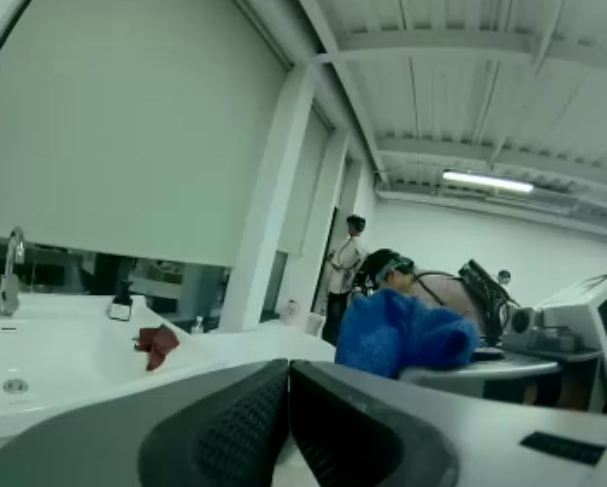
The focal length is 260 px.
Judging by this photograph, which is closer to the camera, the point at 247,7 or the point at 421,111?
the point at 247,7

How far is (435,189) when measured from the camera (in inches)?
158.85

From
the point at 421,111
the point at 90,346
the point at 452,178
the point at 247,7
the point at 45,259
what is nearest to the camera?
the point at 90,346

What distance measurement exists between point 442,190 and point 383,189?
96.6 centimetres

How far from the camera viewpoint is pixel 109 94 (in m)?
0.761

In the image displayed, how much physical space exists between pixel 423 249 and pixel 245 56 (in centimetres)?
378.5

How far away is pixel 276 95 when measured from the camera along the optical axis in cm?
172.0

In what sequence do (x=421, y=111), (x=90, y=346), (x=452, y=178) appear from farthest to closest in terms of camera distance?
(x=452, y=178)
(x=421, y=111)
(x=90, y=346)

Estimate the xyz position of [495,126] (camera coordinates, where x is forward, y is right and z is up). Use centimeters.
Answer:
(226.5, 202.5, 118.8)

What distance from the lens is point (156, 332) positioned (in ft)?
2.223

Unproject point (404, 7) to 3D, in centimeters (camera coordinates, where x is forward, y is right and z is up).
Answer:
(130.1, 69.6, 153.4)

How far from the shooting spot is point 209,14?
102.8 cm

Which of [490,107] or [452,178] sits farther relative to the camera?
[452,178]

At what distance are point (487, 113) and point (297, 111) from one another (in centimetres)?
183.3

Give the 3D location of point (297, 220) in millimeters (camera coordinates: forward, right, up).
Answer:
(2458, -56, 222)

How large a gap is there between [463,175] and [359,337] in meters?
3.585

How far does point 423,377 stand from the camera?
13.8 cm

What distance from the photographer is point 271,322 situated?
227.2 cm

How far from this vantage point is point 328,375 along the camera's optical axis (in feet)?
0.315

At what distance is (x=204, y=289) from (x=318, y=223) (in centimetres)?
132.9

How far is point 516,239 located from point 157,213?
470.3 cm

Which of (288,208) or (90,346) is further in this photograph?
(288,208)

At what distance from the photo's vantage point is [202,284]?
183.0 cm
